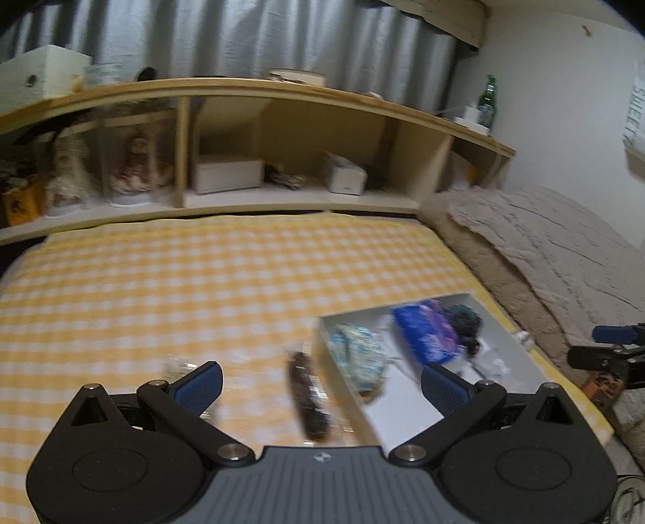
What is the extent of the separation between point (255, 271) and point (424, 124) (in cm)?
58.4

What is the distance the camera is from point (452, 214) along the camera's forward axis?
0.713 meters

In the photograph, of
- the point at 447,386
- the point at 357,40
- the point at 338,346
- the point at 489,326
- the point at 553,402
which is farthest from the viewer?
the point at 357,40

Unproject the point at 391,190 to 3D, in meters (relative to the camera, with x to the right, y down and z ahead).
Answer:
(0.237, -0.351, 0.959)

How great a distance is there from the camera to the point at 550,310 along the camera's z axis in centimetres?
51.1

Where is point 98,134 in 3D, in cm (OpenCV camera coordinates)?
(-53.6, -38.4, 49.9)

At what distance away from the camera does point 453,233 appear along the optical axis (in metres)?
0.731

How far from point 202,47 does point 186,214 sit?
1.732 ft

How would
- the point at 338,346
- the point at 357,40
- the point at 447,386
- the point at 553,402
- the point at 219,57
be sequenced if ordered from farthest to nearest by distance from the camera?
the point at 357,40, the point at 219,57, the point at 338,346, the point at 447,386, the point at 553,402

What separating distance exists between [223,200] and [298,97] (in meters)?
0.294

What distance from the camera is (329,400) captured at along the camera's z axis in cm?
36.9

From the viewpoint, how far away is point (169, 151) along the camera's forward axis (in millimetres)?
578

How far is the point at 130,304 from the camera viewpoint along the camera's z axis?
1.303 feet

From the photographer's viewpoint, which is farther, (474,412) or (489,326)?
(489,326)

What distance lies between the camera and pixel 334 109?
80.9 centimetres

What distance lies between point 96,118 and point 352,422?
2.608 ft

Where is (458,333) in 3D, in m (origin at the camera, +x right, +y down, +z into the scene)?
(0.218, 0.063, 0.443)

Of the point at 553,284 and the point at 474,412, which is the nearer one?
the point at 474,412

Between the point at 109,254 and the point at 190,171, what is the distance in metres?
0.317

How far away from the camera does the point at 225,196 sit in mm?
683

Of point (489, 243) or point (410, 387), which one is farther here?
point (489, 243)

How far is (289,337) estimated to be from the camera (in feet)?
1.432

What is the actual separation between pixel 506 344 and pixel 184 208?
708mm
